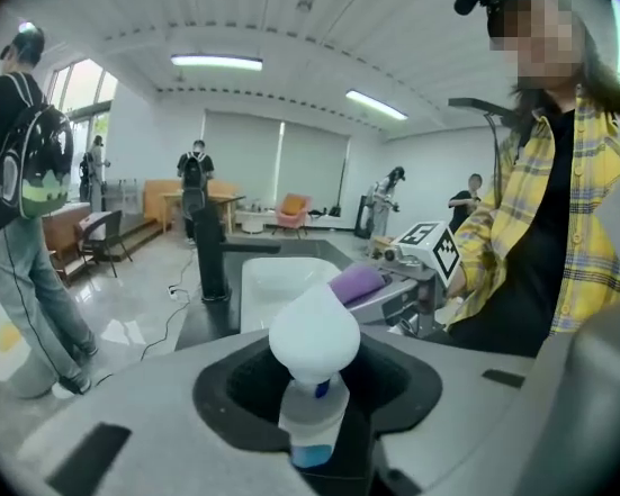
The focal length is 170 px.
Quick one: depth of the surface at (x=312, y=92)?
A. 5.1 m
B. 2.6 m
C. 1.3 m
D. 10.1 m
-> B.
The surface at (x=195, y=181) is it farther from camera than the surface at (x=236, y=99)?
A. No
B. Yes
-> A.
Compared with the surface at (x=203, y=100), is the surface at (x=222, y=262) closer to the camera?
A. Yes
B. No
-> A.
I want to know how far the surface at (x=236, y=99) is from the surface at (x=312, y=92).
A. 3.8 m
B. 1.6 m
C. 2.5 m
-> B.
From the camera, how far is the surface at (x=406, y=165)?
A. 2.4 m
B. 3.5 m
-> B.
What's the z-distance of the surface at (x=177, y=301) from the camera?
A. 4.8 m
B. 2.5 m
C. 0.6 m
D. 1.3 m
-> D.
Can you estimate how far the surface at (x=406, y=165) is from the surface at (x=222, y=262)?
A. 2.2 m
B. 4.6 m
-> B.
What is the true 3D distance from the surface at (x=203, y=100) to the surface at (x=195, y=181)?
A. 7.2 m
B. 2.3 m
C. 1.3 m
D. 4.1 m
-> B.
